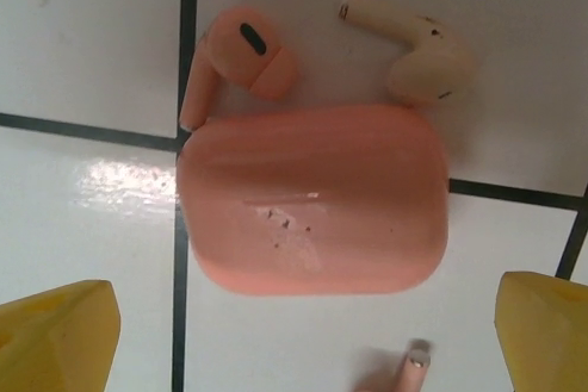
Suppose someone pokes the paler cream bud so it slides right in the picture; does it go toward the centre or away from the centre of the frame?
away from the centre
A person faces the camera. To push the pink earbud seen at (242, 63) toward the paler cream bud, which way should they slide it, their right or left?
left
